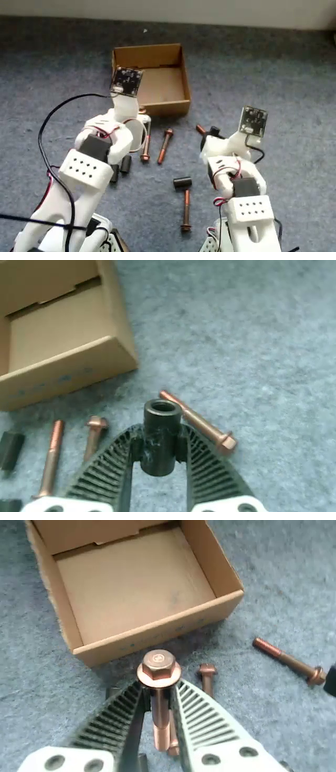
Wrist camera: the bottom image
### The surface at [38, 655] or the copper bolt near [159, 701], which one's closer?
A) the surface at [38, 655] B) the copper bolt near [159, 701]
B

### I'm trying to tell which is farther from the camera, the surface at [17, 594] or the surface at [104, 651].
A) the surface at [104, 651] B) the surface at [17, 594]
B

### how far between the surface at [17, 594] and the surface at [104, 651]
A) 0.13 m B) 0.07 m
A

